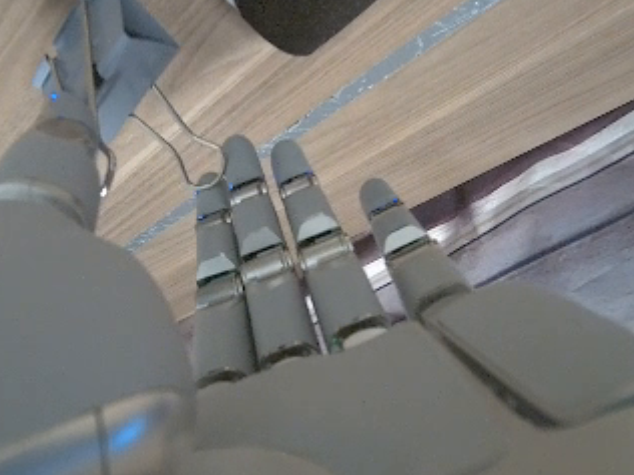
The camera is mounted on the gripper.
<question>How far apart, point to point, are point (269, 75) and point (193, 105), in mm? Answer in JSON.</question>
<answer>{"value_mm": 49}</answer>
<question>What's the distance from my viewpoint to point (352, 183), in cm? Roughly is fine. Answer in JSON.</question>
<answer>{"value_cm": 44}</answer>
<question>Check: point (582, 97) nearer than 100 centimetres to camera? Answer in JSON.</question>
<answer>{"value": true}</answer>
